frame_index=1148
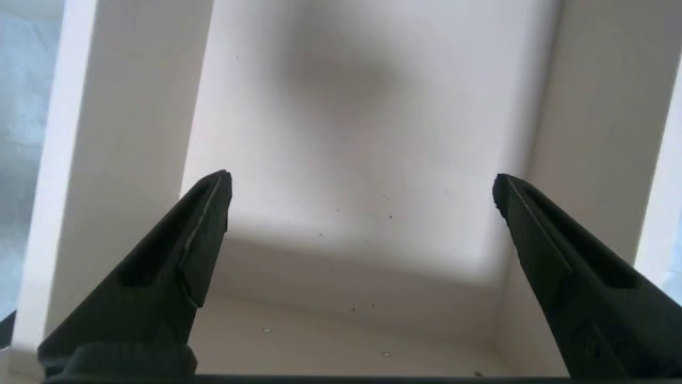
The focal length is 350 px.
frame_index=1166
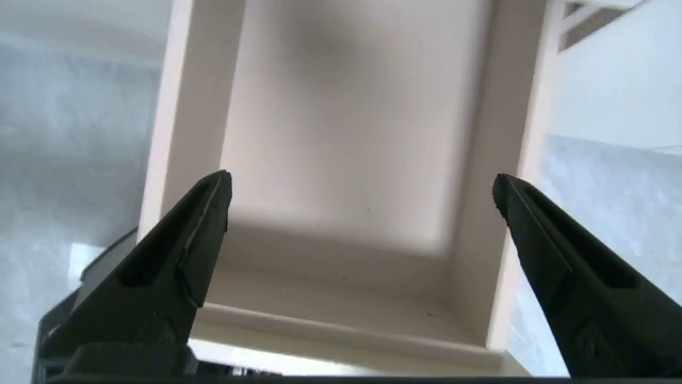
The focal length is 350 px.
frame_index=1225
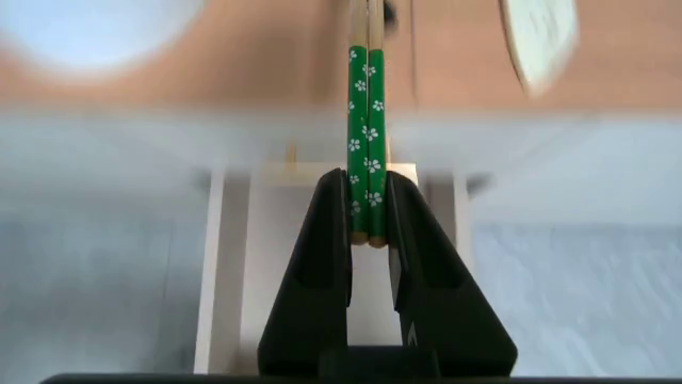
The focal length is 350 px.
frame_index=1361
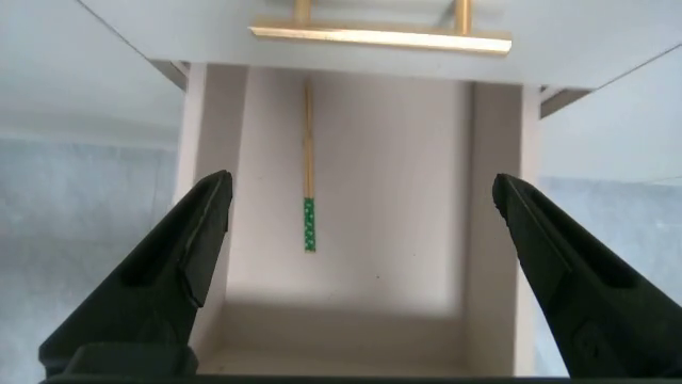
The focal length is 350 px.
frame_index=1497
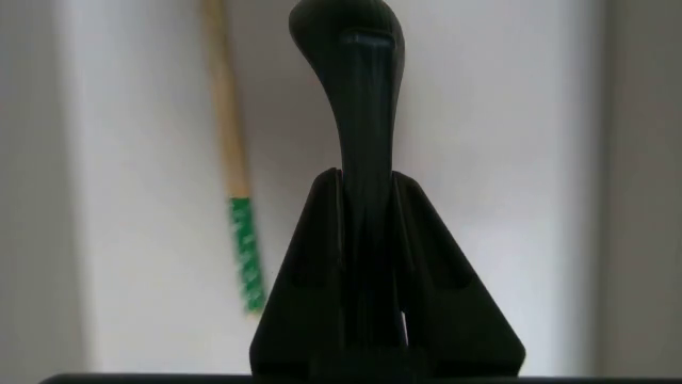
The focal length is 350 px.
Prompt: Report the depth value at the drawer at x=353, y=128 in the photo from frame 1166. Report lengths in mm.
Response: The drawer at x=353, y=128 in the photo from frame 1166 sits about 466 millimeters away.

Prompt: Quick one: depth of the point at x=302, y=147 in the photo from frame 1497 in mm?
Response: It's roughly 228 millimeters from the lens.

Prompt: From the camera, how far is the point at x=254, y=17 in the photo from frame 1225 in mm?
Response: It's roughly 256 millimeters from the lens.

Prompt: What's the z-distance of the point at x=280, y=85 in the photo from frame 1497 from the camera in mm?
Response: Roughly 227 millimeters.

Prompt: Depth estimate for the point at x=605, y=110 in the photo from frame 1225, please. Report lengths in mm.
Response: About 264 millimeters from the camera.

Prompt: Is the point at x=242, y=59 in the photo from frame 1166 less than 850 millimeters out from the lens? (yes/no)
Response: Yes

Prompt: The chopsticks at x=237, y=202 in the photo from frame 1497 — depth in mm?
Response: Roughly 225 millimeters.

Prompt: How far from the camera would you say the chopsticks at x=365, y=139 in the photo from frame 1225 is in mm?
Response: That's 139 millimeters.

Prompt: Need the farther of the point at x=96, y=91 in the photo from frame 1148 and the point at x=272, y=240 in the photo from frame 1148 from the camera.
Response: The farther one is the point at x=272, y=240 in the photo from frame 1148.

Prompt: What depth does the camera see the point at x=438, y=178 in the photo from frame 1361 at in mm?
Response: About 486 millimeters.

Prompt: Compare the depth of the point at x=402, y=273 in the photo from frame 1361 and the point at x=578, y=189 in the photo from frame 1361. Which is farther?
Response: I think the point at x=578, y=189 in the photo from frame 1361.

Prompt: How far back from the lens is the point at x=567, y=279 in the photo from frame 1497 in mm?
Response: Maybe 219 millimeters.

